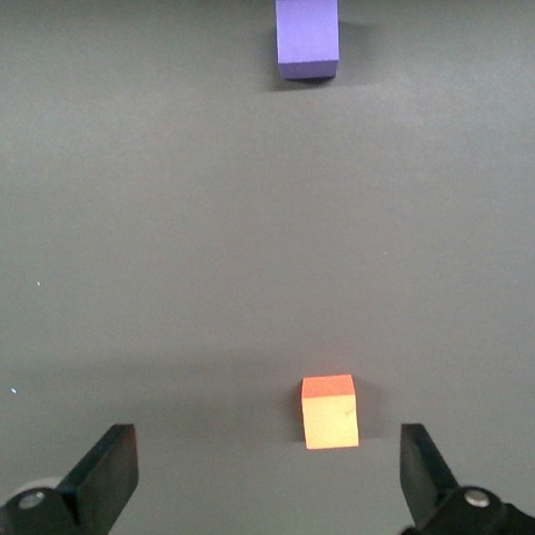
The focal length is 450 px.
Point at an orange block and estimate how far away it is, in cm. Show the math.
Location: (328, 396)
Edge pixels: (326, 375), (332, 446)
Size in pixels = √((332 − 326)² + (446 − 375)²) = 71 px
Actual size ≈ 8.3 cm
Depth = focal length × actual size / size in pixels = 450 × 8.3 / 71 = 52.6 cm
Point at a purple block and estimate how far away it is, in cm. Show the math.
Location: (305, 22)
Edge pixels: (277, 39), (338, 38)
Size in pixels = √((338 − 277)² + (39 − 38)²) = 61 px
Actual size ≈ 6.0 cm
Depth = focal length × actual size / size in pixels = 450 × 6.0 / 61 = 44.3 cm
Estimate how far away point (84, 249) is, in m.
0.56
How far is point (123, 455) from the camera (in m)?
0.14
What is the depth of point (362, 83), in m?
0.51
